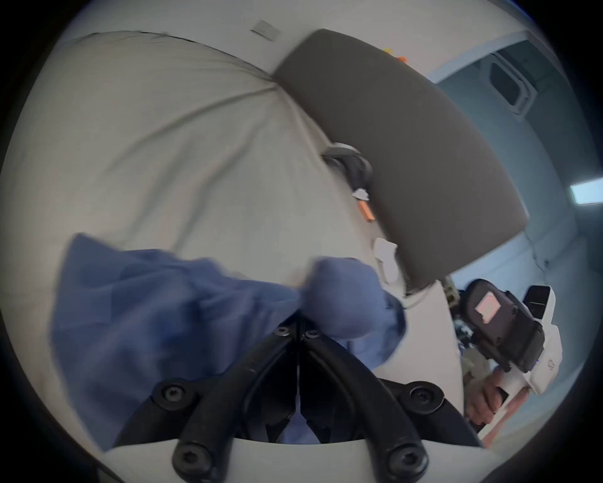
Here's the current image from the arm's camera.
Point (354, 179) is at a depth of 21.9 inches.
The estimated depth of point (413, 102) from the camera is 15.9 inches.
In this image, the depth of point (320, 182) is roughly 15.2 inches.
